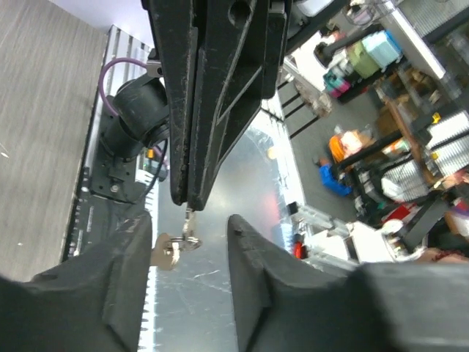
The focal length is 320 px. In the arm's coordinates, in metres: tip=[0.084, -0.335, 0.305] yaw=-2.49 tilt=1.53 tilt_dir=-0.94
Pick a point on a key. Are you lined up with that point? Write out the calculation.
Key: at (165, 252)
Where the gripper would land if it went straight down: (159, 235)
Offset right in the picture ~ 0.007 m
Offset up in the picture ~ -0.006 m
Picture right, in the arm's axes = (cos(yaw), sin(yaw)) = (cos(-2.49), sin(-2.49)) = (-0.795, -0.606)
Picture up, in the arm's axes = (-sin(yaw), cos(yaw)) = (0.606, -0.795)
Move = offset right * picture right + offset up * picture up = 0.007 * (-0.795, -0.606) + (-0.006) * (0.606, -0.795) = (-0.009, 0.001) m
New position = tip + move = (0.084, -0.335) + (-0.009, 0.001) = (0.075, -0.334) m
Length of the move = sqrt((-0.009)**2 + 0.001**2) = 0.009 m
Lined up (within 0.02 m)? 0.009 < 0.02, so yes
